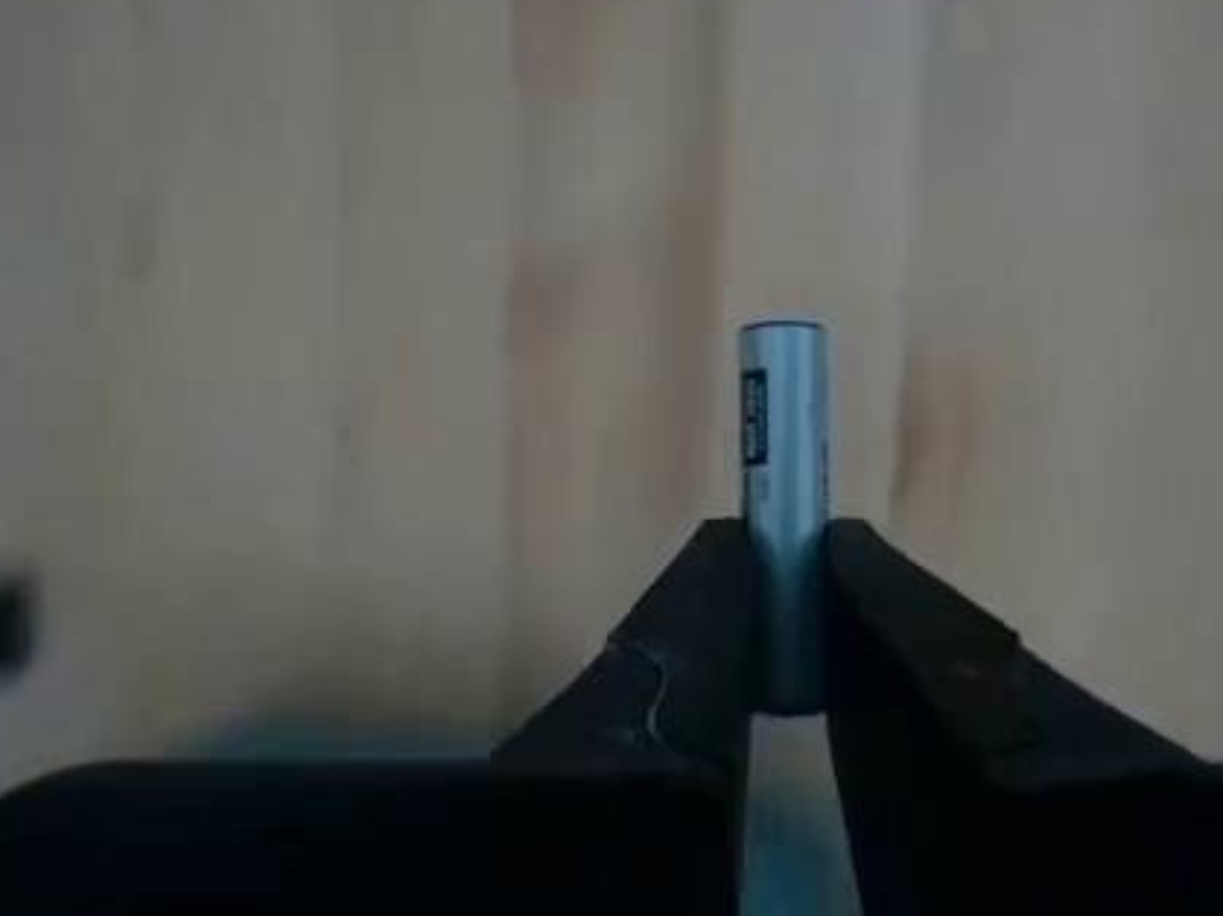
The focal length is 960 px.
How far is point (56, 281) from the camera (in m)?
0.240
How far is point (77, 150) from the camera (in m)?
0.236
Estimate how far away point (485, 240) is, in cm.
22.3
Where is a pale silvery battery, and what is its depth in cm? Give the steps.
Pixel: (786, 436)
Edges: (783, 322), (783, 713)
Apparent size = 713 - 322 = 391 px
True size: about 4.2 cm
Depth = focal length * true size / apparent size = 960 * 4.2 / 391 = 10.3 cm
